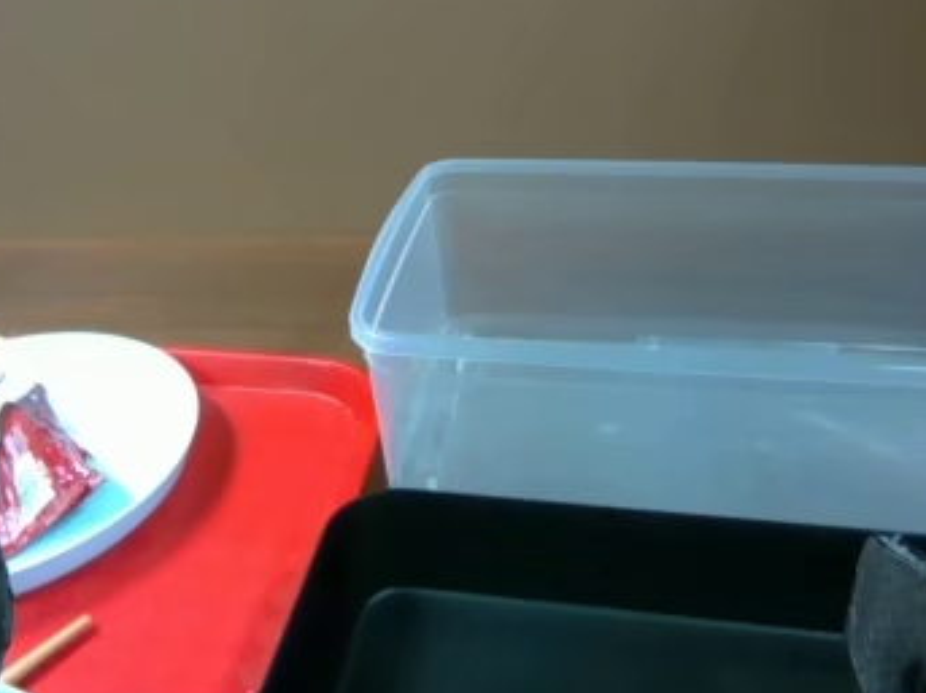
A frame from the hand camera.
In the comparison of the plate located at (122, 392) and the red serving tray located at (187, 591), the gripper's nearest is the red serving tray.
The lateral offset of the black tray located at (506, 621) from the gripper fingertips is 3 cm right.
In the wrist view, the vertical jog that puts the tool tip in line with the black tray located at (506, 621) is 18 cm down.
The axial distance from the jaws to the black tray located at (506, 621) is 16 cm.
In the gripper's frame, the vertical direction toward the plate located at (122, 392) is down.
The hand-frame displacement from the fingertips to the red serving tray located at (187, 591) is 9 cm left, 18 cm down and 18 cm forward.
